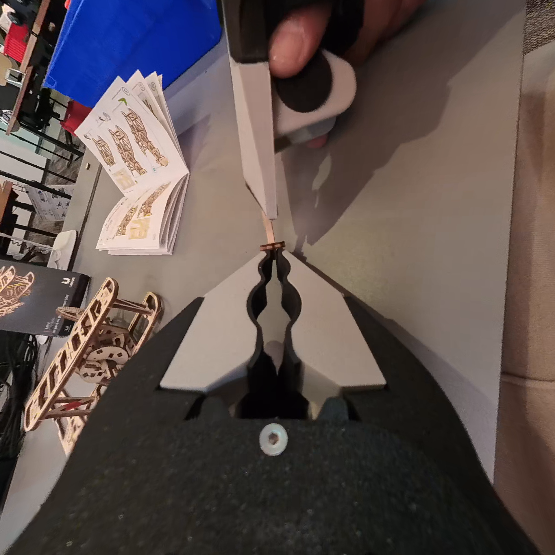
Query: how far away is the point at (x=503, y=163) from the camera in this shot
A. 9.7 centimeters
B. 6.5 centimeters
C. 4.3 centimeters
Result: A
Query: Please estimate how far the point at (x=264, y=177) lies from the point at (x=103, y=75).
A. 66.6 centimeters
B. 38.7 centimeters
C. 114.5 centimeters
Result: B
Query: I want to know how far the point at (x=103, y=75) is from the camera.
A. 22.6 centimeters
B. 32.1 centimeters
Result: B
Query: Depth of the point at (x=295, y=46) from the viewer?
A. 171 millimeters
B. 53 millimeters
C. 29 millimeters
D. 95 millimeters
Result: D
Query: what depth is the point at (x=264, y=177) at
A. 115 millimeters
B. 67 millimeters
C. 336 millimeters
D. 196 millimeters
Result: A
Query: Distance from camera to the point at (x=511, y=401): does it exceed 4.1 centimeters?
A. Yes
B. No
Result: A
